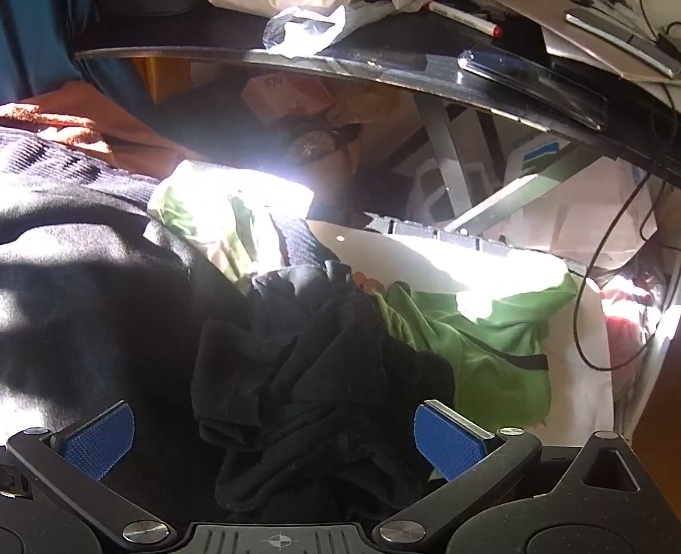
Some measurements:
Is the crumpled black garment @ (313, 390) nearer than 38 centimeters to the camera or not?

Yes

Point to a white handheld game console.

Not found

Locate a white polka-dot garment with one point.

White polka-dot garment not found

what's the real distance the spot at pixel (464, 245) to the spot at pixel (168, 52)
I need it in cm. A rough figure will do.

44

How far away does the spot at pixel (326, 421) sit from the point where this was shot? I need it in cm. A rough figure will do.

27

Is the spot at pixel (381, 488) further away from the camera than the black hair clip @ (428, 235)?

Not in the image

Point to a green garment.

(477, 343)

